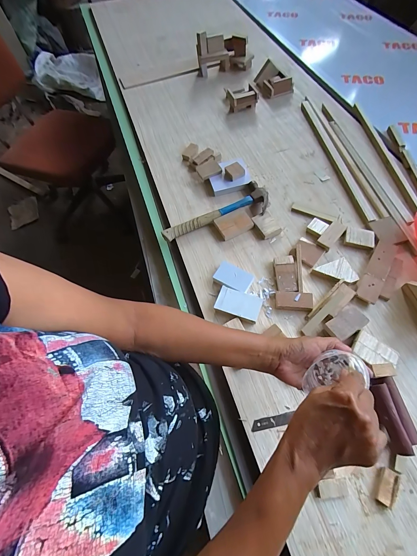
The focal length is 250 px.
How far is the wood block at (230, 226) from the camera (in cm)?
64.0
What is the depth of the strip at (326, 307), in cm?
51.9
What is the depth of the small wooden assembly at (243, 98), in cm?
86.4
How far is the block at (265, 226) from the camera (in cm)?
62.9
